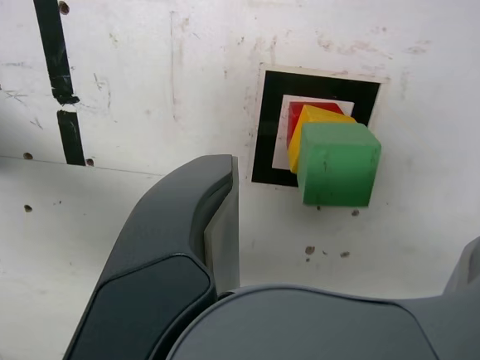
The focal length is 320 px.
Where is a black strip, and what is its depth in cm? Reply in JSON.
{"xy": [67, 119], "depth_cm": 30.7}
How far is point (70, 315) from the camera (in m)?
0.453
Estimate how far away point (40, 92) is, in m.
0.297
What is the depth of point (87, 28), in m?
0.265
